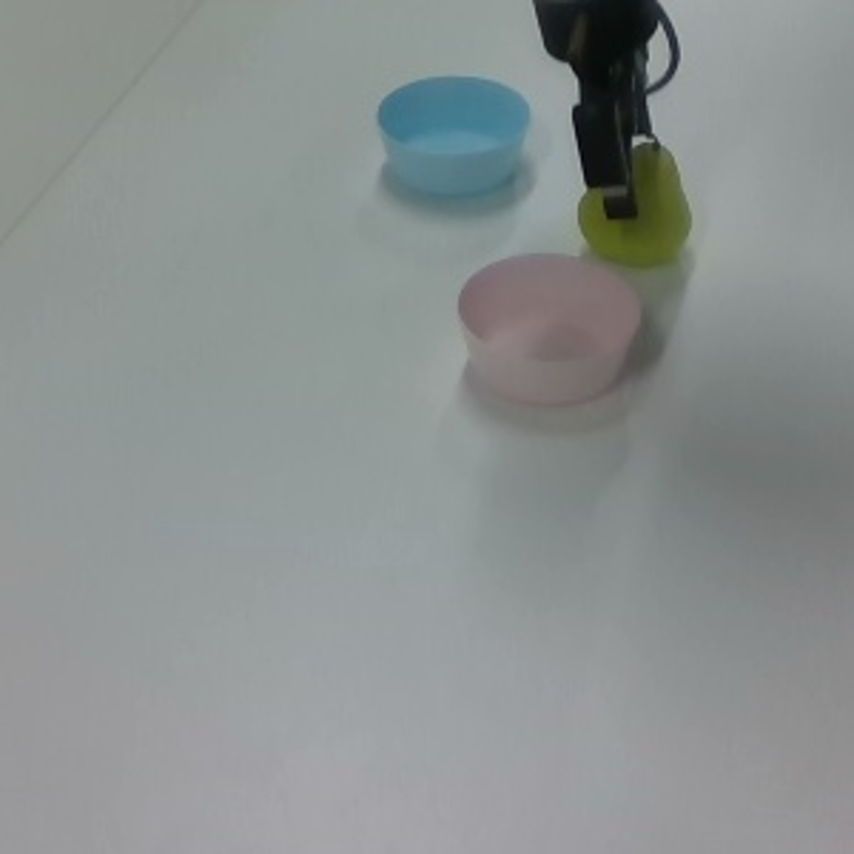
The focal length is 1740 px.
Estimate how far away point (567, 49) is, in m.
1.098
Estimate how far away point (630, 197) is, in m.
1.142
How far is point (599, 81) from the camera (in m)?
1.102
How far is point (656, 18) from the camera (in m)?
1.098
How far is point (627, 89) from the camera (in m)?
1.118
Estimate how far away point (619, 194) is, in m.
1.134
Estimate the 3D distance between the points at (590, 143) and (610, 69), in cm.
4.8
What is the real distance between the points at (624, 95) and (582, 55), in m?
0.048
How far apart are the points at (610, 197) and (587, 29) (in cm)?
12.0
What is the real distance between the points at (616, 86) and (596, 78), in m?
0.014
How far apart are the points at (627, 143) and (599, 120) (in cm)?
4.3
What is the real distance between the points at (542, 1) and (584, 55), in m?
0.043
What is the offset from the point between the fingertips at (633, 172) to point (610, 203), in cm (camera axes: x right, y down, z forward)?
-2.6, 2.4, -4.9
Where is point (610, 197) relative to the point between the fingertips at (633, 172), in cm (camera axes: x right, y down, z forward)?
-2.7, 2.0, -5.2
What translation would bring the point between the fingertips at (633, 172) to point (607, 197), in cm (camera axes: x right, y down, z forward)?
-2.8, 2.0, -5.1
